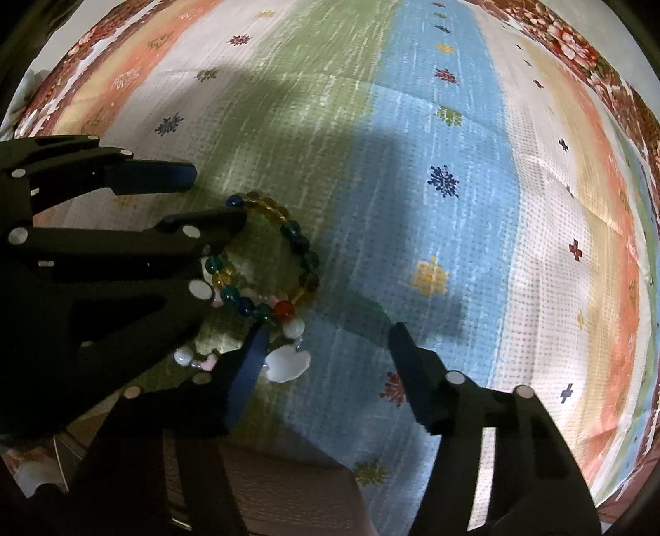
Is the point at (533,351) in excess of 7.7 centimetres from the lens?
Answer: yes
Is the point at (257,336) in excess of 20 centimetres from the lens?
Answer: no
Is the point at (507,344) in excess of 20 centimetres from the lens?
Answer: no
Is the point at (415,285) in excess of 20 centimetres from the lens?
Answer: no
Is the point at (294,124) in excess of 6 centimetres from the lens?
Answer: yes
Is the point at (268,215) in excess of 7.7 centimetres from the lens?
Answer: yes
